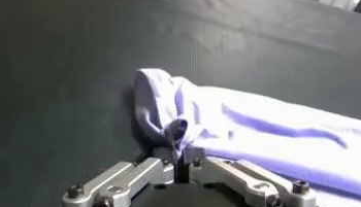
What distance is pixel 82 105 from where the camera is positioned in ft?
0.963

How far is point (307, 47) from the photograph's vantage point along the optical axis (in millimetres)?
439

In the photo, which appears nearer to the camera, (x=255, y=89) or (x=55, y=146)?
(x=55, y=146)

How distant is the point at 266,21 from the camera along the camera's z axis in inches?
19.12

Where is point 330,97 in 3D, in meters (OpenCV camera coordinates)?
(0.153, -0.007, 0.353)

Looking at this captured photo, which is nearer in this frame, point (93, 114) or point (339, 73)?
point (93, 114)

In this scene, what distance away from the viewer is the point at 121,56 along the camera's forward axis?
0.361m

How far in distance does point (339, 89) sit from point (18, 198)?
0.320 meters

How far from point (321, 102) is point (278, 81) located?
4.8 centimetres

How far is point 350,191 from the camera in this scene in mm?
268

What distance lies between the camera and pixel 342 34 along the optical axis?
0.484 meters

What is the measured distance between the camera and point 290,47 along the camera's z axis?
0.433 m

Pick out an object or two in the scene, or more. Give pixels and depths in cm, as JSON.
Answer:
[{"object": "T-shirt", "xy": [329, 165], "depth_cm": 26.6}]

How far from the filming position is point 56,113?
28.1 centimetres

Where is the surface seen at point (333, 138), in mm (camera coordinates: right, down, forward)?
(125, 28, 286)

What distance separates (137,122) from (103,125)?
0.091 ft

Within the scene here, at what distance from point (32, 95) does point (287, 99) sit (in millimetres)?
241

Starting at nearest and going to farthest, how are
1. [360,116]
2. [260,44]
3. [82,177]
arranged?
[82,177]
[360,116]
[260,44]
